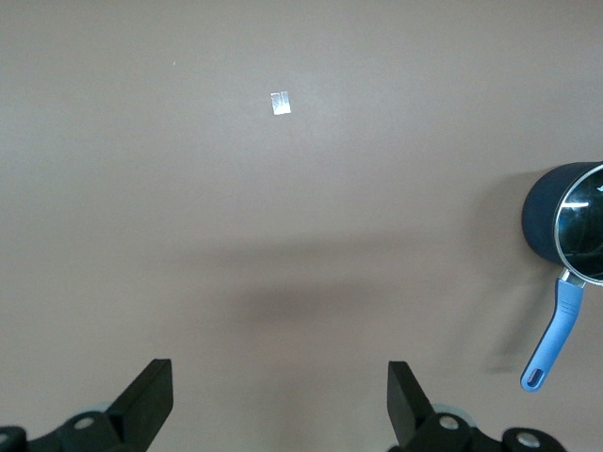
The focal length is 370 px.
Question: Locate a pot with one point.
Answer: <565, 231>

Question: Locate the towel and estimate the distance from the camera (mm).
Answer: No towel in view, so I can't say.

